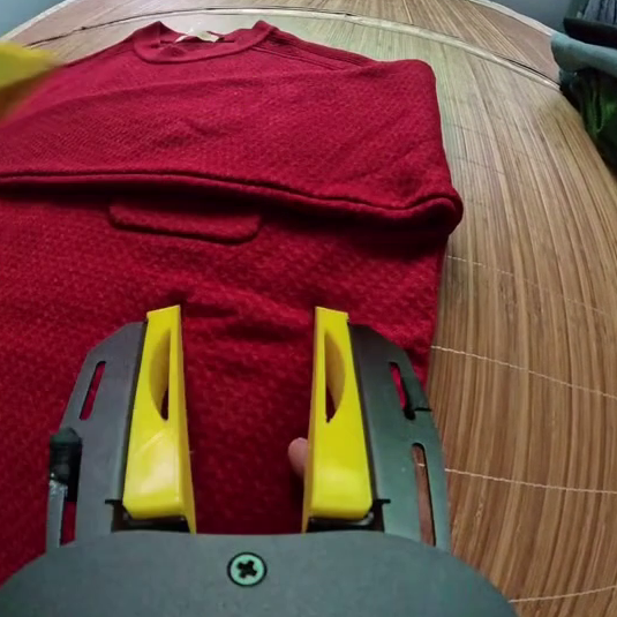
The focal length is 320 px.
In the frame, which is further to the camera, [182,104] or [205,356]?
[182,104]

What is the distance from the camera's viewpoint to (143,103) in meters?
0.251

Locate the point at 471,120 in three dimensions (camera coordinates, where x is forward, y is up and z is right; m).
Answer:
(0.294, 0.199, 0.179)

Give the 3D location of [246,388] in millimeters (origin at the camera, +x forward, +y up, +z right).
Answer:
(154, -39, -30)

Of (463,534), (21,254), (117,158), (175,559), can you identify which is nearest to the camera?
(175,559)

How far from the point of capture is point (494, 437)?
0.158 m

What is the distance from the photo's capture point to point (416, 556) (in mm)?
46

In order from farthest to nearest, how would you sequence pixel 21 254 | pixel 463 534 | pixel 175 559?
1. pixel 21 254
2. pixel 463 534
3. pixel 175 559

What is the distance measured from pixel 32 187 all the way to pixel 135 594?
30.0 cm

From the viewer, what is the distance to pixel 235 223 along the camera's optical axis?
0.192 metres

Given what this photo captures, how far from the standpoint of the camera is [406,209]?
195mm

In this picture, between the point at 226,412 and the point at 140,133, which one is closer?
the point at 226,412

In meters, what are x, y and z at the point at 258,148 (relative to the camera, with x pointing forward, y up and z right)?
(0.225, 0.121, -0.034)

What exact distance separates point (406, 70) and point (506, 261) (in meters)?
0.216

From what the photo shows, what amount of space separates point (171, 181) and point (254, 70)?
196 mm

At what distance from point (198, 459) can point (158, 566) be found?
0.342 feet

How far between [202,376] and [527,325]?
0.206 metres

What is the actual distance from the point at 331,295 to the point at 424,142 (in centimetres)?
16.4

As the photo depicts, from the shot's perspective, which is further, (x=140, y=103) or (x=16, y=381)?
(x=140, y=103)

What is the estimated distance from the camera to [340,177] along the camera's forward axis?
0.713ft

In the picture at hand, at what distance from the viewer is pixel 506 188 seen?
252 millimetres

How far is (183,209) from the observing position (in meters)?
0.196

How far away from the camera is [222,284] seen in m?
0.175
